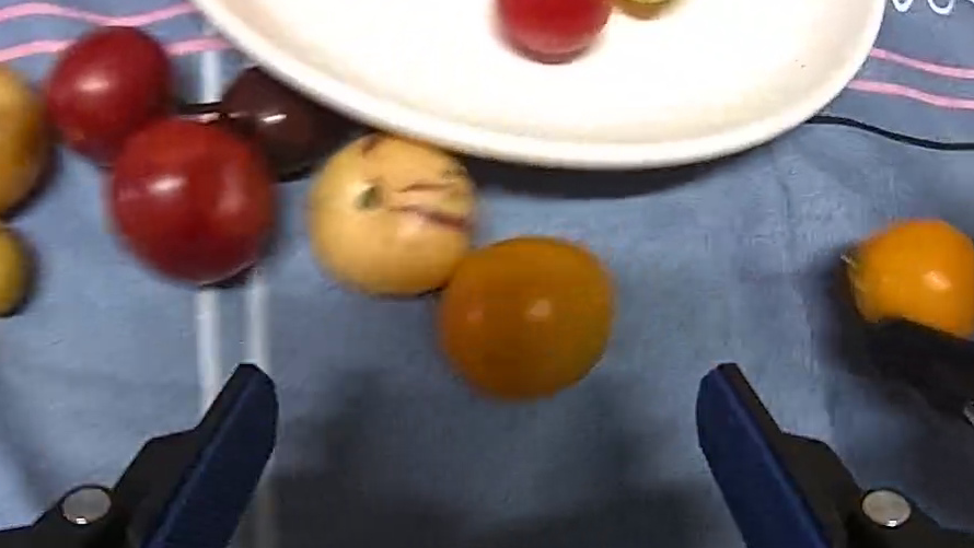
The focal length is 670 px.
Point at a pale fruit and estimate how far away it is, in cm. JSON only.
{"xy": [393, 217], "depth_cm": 14.7}
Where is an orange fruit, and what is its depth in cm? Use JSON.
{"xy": [526, 317], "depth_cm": 14.0}
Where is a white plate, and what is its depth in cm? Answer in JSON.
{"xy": [760, 69], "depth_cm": 19.2}
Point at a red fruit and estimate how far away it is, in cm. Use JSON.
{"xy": [193, 200], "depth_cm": 13.8}
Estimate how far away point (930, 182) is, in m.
0.199
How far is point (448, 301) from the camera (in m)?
0.148
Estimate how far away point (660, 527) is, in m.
0.150
